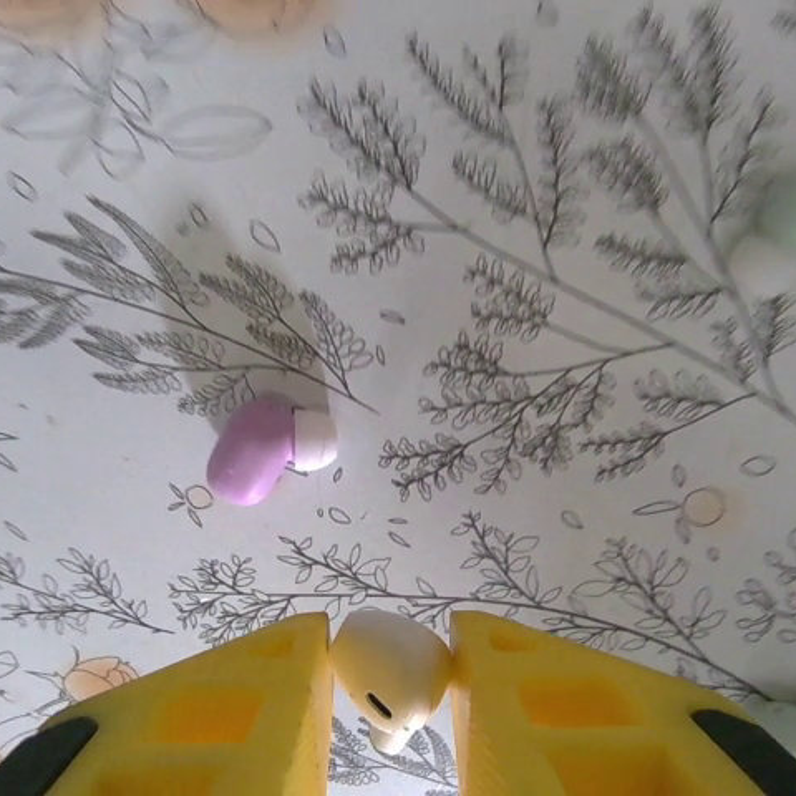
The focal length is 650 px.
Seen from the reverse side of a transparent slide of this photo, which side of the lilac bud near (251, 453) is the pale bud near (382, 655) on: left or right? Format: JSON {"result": "left"}
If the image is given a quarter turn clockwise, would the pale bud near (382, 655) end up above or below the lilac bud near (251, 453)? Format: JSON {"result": "below"}
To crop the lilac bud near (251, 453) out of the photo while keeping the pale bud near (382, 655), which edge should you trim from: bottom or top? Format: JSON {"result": "top"}
